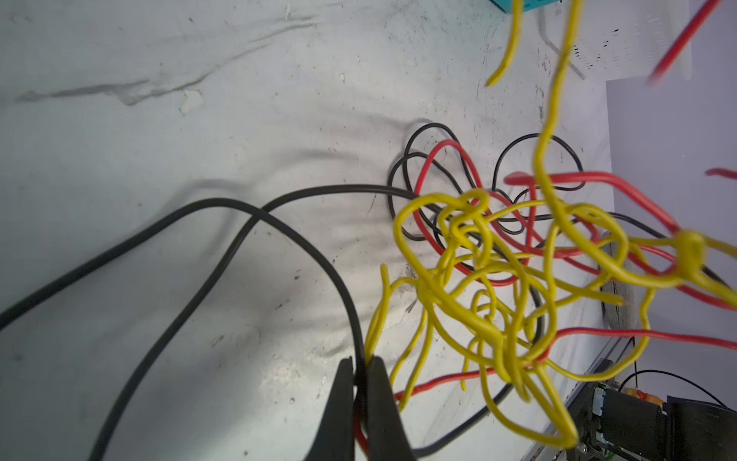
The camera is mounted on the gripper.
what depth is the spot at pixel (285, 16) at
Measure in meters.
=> The spot at pixel (285, 16) sits about 0.125m away.
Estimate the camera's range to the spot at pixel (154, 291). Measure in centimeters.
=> I'd estimate 9.2cm.
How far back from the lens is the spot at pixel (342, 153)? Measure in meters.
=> About 0.141m.
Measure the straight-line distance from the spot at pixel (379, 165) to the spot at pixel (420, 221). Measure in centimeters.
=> Roughly 4.1cm.
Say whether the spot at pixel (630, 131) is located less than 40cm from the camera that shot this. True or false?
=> False
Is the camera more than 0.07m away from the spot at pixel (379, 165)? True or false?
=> True
